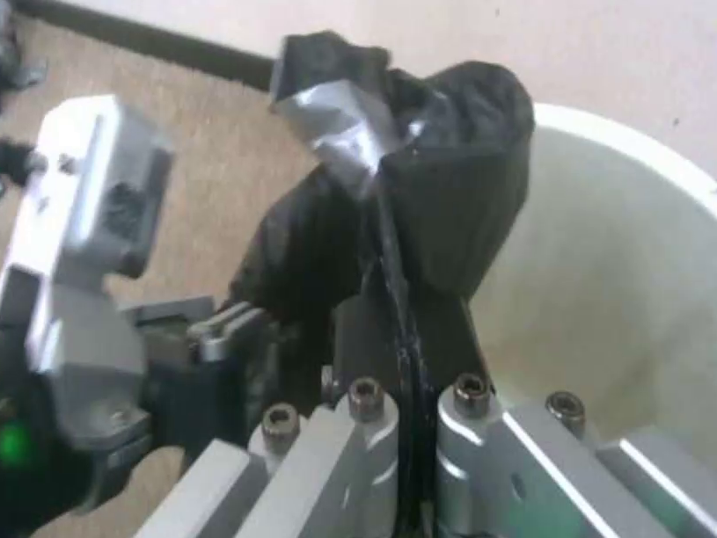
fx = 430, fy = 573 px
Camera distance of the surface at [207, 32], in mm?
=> 739 mm
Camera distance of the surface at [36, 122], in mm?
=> 802 mm
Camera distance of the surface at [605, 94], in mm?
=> 479 mm
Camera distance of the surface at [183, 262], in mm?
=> 619 mm
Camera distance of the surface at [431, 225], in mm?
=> 132 mm
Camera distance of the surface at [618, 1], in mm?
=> 413 mm
